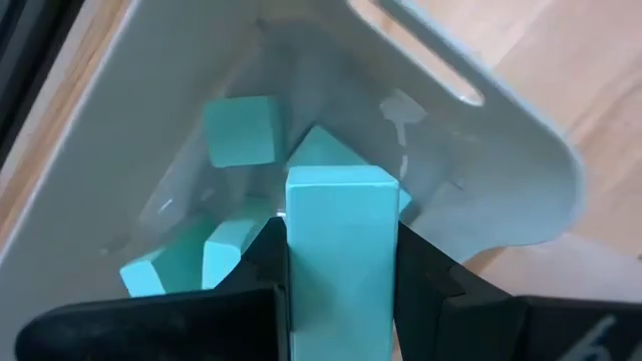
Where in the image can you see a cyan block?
[341, 250]

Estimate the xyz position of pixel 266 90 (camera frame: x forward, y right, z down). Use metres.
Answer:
(0.168, -0.029, -0.048)

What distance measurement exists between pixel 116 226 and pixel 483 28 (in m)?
0.21

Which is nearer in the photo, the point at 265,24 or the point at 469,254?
the point at 469,254

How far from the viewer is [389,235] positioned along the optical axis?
0.292ft

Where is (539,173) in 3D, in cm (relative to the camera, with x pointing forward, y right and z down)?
(10.6, 7.1, -0.3)

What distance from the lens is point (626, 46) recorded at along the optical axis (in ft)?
0.52

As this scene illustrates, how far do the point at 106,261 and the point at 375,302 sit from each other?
16.2cm

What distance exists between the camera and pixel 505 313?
0.157 feet

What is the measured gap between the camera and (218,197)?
185mm

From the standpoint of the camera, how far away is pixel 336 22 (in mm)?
157

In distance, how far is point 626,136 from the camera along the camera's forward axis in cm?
16.7

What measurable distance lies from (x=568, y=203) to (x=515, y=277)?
112mm

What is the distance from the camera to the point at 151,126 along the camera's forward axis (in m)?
0.14

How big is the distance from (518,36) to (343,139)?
0.10m

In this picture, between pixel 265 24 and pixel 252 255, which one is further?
pixel 265 24

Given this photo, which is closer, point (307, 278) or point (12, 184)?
point (307, 278)

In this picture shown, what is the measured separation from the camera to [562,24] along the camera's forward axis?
15.6cm
